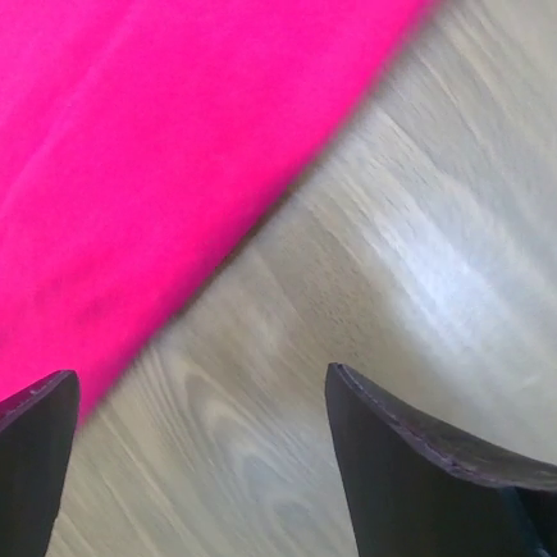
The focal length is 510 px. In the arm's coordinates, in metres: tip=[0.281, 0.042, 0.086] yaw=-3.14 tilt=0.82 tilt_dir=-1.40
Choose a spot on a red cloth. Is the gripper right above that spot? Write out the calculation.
Red cloth: pixel (33, 172)
Spot straight below the gripper: (230, 347)
Error right in the image ≈ -0.084 m
Error up in the image ≈ 0.073 m
Image right, in the arm's axes = (cos(yaw), sin(yaw)) = (cos(-3.14), sin(-3.14)) = (-1.000, -0.002)
Image up, in the arm's axes = (-sin(yaw), cos(yaw)) = (0.002, -1.000)
Move = error right × image right + error up × image up = -0.084 × (-1.000, -0.002) + 0.073 × (0.002, -1.000) = (0.084, -0.073) m
New position = tip + move = (0.281, 0.042) + (0.084, -0.073) = (0.365, -0.031) m
Length of the move = √(0.084² + (-0.073)²) = 0.111 m
Lined up (within 0.02 m)? 0.111 ≥ 0.02, so no
